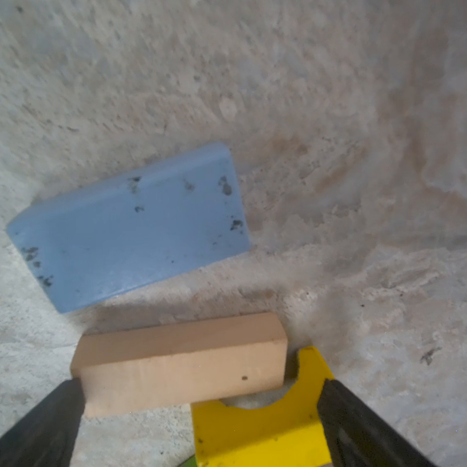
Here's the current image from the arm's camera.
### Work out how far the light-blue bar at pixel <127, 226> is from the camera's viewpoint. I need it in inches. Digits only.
2.9

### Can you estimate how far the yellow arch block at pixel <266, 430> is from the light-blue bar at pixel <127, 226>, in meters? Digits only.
0.084

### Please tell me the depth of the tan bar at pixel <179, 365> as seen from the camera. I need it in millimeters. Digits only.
99

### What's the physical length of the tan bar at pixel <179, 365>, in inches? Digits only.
2.9

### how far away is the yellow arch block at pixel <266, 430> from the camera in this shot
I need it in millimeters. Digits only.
100

